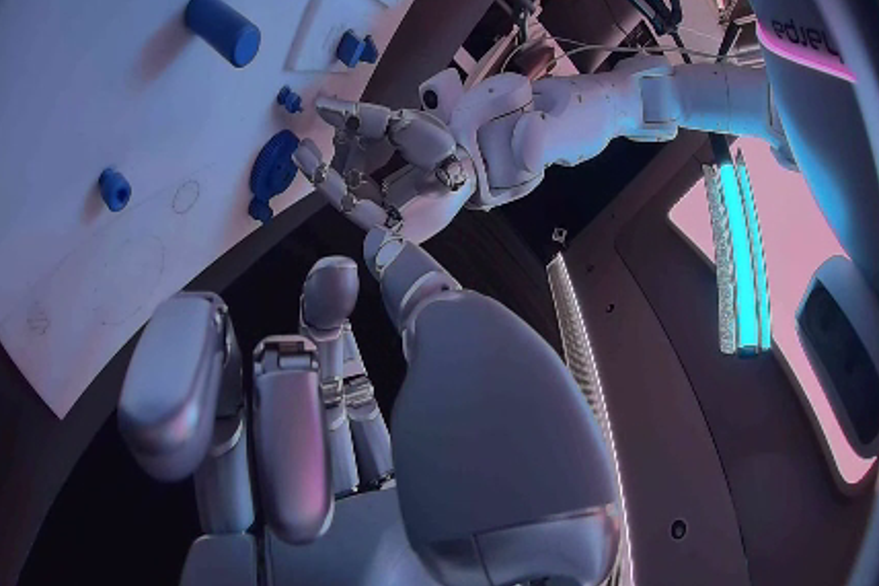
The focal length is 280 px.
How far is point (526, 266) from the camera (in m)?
2.51
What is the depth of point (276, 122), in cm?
20.7
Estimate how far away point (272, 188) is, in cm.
24.2
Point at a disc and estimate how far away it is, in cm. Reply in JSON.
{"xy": [274, 165], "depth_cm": 22.7}
